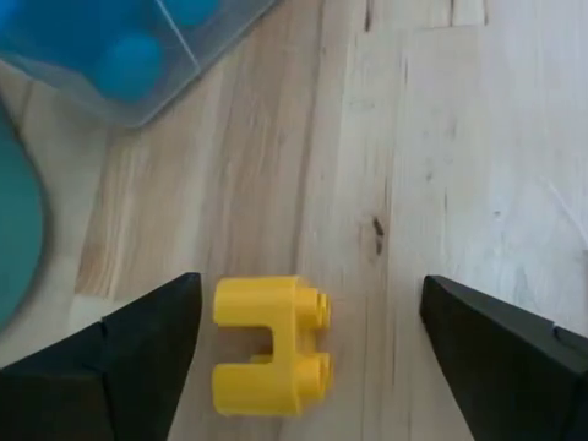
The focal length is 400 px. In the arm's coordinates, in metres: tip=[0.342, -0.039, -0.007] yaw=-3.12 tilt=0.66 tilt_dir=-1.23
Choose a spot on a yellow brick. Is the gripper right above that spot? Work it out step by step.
Yellow brick: at (268, 358)
Spot straight below the gripper: (315, 289)
Error right in the image: about -0.010 m
Error up in the image: about -0.018 m
Image right, in the arm's axes = (cos(yaw), sin(yaw)) = (cos(-3.12), sin(-3.12)) = (-1.000, -0.022)
Image up, in the arm's axes = (-sin(yaw), cos(yaw)) = (0.022, -1.000)
Move = error right * image right + error up * image up = -0.010 * (-1.000, -0.022) + (-0.018) * (0.022, -1.000) = (0.010, 0.018) m
New position = tip + move = (0.342, -0.039) + (0.010, 0.018) = (0.352, -0.021) m
Distance to move = sqrt(0.010^2 + 0.018^2) = 0.021 m
Lined up (within 0.02 m)? 0.021 >= 0.02, so no
